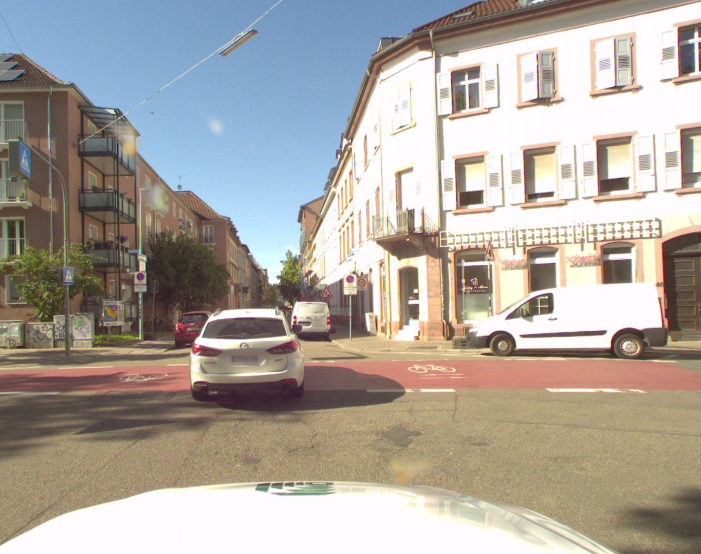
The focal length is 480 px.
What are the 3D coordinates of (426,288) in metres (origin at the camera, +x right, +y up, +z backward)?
(2.89, -0.50, -19.72)

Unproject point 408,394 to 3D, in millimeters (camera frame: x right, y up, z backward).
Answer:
(874, -1885, -7838)

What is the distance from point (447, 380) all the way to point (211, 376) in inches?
185

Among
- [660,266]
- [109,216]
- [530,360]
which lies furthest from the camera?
[109,216]

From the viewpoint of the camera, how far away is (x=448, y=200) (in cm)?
1966

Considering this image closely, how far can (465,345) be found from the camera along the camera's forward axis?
16.7 metres

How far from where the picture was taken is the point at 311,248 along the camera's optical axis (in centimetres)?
7298

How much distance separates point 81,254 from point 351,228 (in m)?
18.0

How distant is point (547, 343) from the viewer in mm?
13676

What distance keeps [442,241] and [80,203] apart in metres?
17.5

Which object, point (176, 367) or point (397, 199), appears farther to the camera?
point (397, 199)

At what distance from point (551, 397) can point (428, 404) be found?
2027 millimetres

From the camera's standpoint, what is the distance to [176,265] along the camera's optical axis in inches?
1246

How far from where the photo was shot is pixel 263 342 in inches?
263

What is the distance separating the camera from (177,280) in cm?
3081

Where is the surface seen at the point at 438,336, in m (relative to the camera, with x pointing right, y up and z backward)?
(3.29, -2.32, -19.40)

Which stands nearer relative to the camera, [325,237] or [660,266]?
[660,266]

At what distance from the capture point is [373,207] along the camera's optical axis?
2471 cm

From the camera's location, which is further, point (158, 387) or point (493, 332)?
point (493, 332)

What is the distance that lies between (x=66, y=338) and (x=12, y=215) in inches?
314

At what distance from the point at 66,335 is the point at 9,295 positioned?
625 centimetres

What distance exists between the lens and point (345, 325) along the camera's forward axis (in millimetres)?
35899

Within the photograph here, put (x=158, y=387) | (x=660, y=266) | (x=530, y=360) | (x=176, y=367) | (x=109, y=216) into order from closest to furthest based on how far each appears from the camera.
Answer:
(x=158, y=387)
(x=176, y=367)
(x=530, y=360)
(x=660, y=266)
(x=109, y=216)
